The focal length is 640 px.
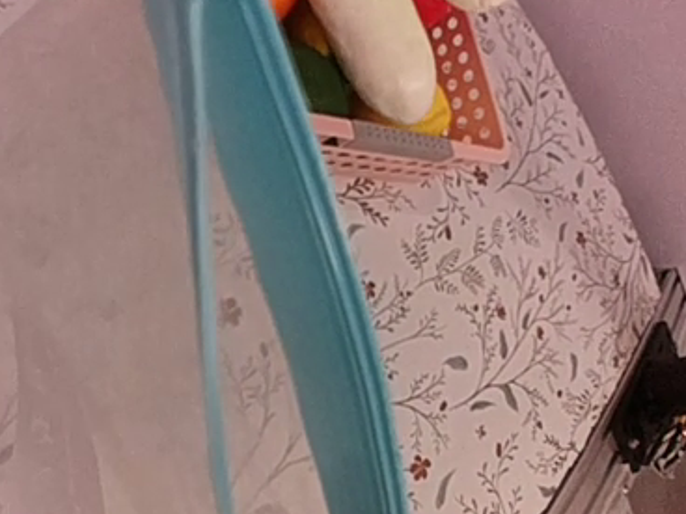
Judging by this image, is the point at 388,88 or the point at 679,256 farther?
the point at 679,256

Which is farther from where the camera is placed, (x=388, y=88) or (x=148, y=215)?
(x=388, y=88)

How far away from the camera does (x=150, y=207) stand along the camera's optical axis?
0.326 meters

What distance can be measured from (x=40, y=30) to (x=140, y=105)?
73mm

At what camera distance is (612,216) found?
68.5cm

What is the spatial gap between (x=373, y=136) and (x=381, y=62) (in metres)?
0.050

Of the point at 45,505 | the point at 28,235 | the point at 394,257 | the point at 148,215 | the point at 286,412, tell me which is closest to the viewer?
the point at 45,505

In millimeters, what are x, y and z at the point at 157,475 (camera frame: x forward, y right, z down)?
(291, -89, 109)

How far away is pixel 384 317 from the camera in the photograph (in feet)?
1.366

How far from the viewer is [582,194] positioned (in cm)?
64.8

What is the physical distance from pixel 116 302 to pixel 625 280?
0.566 metres

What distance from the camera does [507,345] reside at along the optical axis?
494 millimetres

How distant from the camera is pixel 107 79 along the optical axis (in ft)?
1.082

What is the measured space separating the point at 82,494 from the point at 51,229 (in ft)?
0.428

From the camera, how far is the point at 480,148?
39.5 cm

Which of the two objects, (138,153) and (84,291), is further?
(138,153)

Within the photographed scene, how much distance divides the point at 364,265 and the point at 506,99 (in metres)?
0.284

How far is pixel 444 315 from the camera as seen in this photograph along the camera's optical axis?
0.454m

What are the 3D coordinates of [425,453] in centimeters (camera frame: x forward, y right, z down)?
(40.8, 5.7, 12.9)

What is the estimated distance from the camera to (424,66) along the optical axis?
360 millimetres

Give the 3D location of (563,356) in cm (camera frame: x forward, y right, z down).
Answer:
(54.5, 19.9, 8.7)

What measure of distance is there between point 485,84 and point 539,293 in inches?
8.02

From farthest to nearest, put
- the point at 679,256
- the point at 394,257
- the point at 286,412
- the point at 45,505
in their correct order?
1. the point at 679,256
2. the point at 394,257
3. the point at 286,412
4. the point at 45,505
